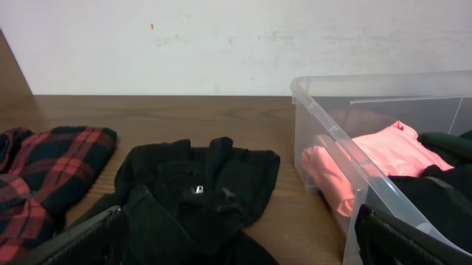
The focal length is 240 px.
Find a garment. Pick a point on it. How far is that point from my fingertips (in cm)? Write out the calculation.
Where the fingertips would meet: pixel (235, 217), depth ≈ 9.5 cm
Garment: pixel (187, 221), depth ≈ 20.7 cm
Ahead = object depth - fingertip depth = 20.7 - 9.5 = 11.2 cm
Right of the fingertips ≈ -4.3 cm
Down from the fingertips ≈ 4.3 cm
Distance = √(ahead² + right² + down²) = √(11.2² + (-4.3)² + 4.3²) = 12.7 cm
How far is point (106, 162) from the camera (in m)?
0.377
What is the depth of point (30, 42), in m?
0.548
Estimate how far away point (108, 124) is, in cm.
48.1
